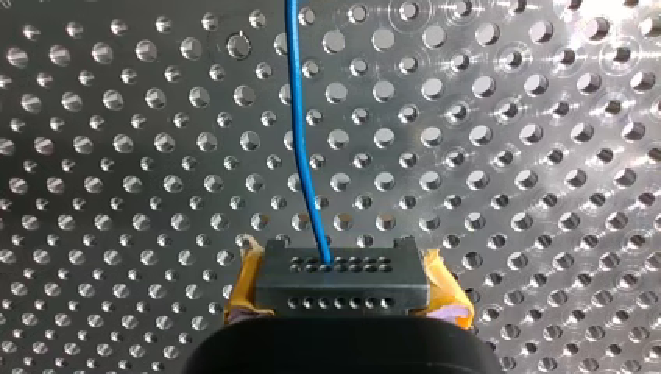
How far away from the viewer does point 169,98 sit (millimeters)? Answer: approx. 206 millimeters
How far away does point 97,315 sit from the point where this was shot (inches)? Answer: approx. 10.3 inches
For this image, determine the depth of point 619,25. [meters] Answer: approx. 0.176 meters
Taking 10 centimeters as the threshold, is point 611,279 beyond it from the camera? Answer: yes
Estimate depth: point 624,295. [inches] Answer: approx. 8.6 inches
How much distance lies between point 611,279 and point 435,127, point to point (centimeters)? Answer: approx. 11.0 centimeters
